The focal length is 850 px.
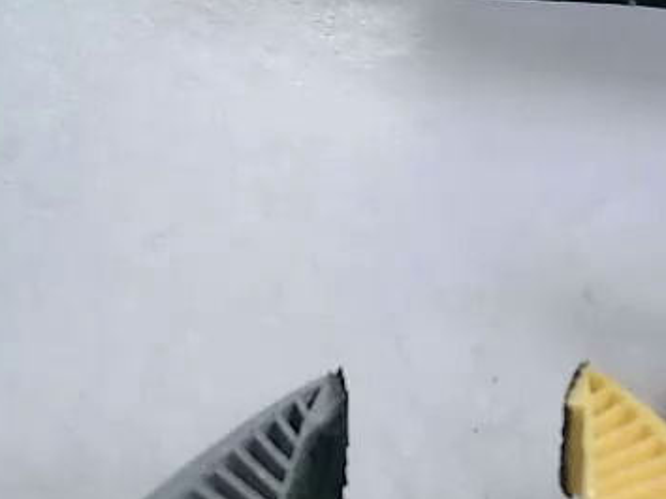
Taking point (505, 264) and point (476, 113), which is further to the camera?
point (476, 113)

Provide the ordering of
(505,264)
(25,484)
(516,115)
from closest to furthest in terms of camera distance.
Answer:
(25,484) → (505,264) → (516,115)

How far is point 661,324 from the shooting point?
279 mm

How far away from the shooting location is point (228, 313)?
294 millimetres

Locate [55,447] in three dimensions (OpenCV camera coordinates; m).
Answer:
(-0.080, 0.057, 0.259)

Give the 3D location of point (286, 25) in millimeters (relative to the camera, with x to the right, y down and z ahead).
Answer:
(-24, -116, 440)

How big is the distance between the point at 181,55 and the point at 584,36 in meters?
0.202

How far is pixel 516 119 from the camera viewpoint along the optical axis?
1.214ft

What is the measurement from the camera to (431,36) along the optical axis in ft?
1.399

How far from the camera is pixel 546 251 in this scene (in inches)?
12.14

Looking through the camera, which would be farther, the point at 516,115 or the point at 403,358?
the point at 516,115

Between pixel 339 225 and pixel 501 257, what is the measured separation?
0.063 meters

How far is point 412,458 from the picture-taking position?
248 millimetres

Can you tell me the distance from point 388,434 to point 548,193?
0.427 feet

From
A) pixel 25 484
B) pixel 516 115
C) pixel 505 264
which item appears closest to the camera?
pixel 25 484

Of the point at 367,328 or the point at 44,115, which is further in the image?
the point at 44,115

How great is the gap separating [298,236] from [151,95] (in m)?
0.121

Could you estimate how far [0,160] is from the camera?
363 mm

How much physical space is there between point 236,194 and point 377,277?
73 mm

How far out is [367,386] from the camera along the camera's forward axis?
26.7 cm

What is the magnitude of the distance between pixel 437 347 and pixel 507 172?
0.322 ft

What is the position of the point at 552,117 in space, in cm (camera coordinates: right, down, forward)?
(9.8, -5.9, 37.0)

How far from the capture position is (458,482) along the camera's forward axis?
0.790ft
